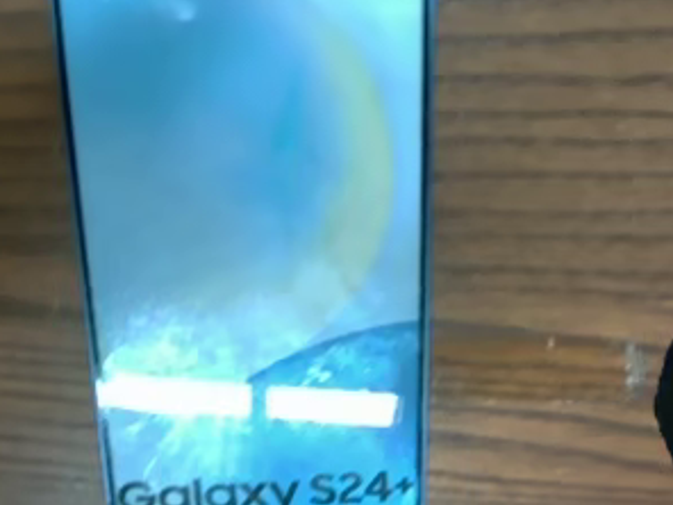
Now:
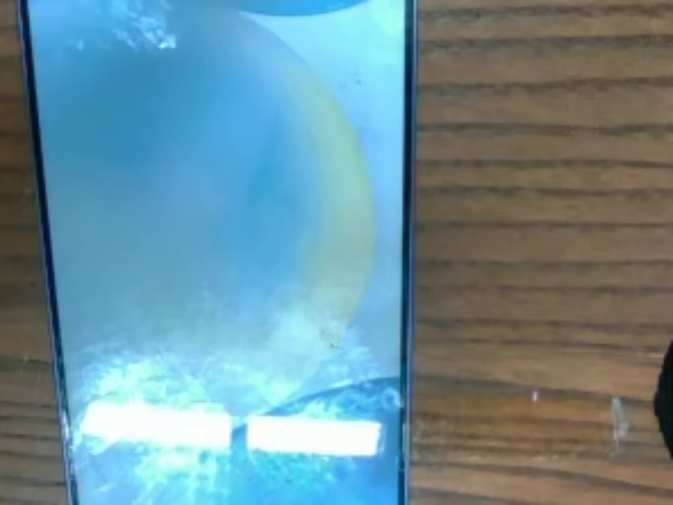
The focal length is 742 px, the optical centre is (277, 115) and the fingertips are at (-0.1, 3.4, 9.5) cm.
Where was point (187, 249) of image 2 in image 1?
[211, 201]
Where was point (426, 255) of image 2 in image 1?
[443, 204]
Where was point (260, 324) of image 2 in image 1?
[282, 274]
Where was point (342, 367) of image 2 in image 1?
[361, 312]
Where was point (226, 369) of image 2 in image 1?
[248, 316]
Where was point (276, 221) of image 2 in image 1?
[298, 177]
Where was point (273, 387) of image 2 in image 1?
[295, 333]
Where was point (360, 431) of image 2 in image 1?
[378, 401]
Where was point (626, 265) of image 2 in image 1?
[641, 213]
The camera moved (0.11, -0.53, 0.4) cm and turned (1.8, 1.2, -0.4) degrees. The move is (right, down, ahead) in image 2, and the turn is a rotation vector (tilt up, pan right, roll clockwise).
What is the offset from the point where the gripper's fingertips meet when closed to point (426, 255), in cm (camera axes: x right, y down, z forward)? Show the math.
Match in image 1: (443, 204)
Lens distortion: small
Without the rotation = (443, 204) rotated by (-1.8, -1.2, 0.4) degrees = (427, 228)
Shift in y = 228 - 255 = -27 px
Pixels from centre = 228 - 115 = 113 px
Depth = (focal length * move down - pixels from centre * move ahead) / shift = (742 * (-0.53) - 113 * 0.4) / (-27) = (-393.26 - 45.2) / (-27) = -438.46 / (-27) = 16.2 cm
Right of the camera = (x - centre x) * depth / focal length = (426 - 277) * 16.2 / 742 = 3.3 cm
Down from the camera = (y - centre y) * depth / focal length = (255 - 115) * 16.2 / 742 = 3.1 cm
From the fingertips = (right, down, depth) - fingertips = (3.3, 3.1, 16.2) - (-0.1, 3.4, 9.5) = (3.4, -0.3, 6.7) cm
Would closing now pinch that exact spot? no
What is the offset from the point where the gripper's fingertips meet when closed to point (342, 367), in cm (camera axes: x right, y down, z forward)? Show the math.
Match in image 1: (361, 312)
Lens distortion: small
Without the rotation = (361, 312) rotated by (-1.8, -1.2, 0.4) degrees = (345, 337)
Shift in y = 337 - 367 = -30 px
Pixels from centre = 337 - 115 = 222 px
Depth = (focal length * move down - pixels from centre * move ahead) / shift = (742 * (-0.53) - 222 * 0.4) / (-30) = (-393.26 - 88.8) / (-30) = -482.06 / (-30) = 16.1 cm
Right of the camera = (x - centre x) * depth / focal length = (342 - 277) * 16.1 / 742 = 1.4 cm
Down from the camera = (y - centre y) * depth / focal length = (367 - 115) * 16.1 / 742 = 5.5 cm
From the fingertips = (right, down, depth) - fingertips = (1.4, 5.5, 16.1) - (-0.1, 3.4, 9.5) = (1.5, 2.1, 6.6) cm
Would closing now pinch that exact spot? no
